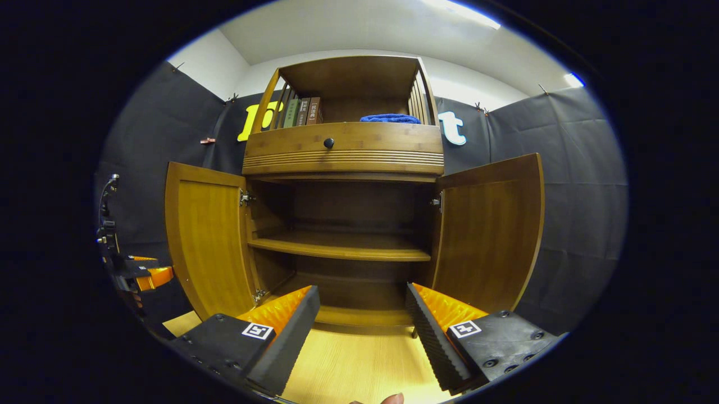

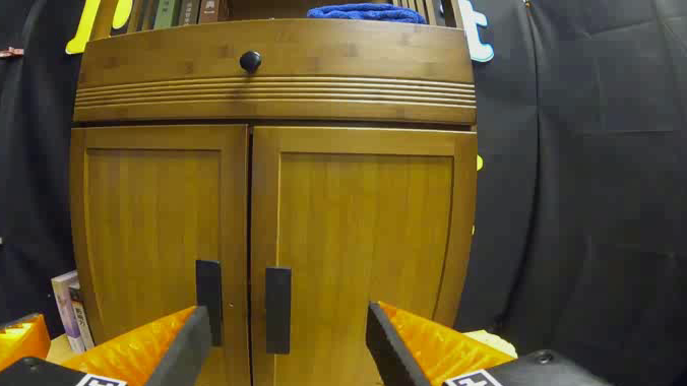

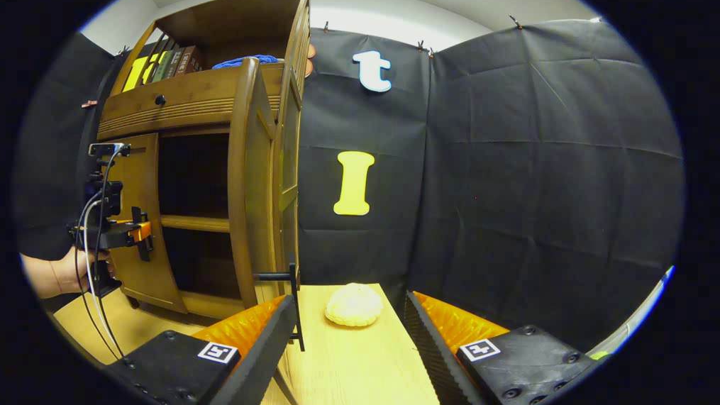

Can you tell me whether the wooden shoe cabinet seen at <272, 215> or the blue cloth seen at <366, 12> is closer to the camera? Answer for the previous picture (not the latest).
The wooden shoe cabinet
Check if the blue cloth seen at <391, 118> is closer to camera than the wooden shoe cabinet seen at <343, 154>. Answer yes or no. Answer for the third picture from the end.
No
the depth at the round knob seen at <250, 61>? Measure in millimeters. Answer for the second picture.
Around 342 mm
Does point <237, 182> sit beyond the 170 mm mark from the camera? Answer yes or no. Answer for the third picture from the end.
Yes
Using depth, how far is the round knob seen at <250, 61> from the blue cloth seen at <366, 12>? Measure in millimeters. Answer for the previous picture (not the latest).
Around 241 mm
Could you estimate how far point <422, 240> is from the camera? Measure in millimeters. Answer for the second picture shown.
Around 391 mm
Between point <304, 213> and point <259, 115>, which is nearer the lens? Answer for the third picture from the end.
Point <259, 115>
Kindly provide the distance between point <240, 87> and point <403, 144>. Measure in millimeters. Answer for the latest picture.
Around 1004 mm
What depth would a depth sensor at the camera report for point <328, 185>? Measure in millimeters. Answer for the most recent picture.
Around 1000 mm
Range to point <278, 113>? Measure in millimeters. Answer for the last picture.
Around 384 mm
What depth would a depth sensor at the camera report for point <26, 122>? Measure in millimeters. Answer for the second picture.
Around 622 mm
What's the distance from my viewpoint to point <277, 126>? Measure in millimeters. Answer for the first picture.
Around 647 mm
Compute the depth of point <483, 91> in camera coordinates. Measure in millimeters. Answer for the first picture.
Around 963 mm
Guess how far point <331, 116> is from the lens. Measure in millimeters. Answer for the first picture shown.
Around 809 mm
